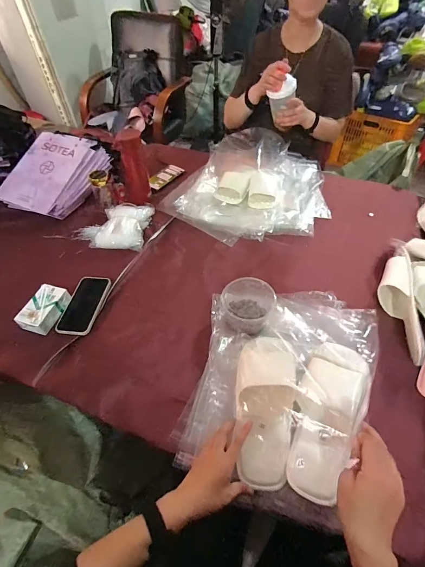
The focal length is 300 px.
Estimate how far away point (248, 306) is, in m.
0.637
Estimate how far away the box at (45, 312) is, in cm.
71.5
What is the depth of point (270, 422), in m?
0.525
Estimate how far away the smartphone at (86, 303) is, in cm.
73.6
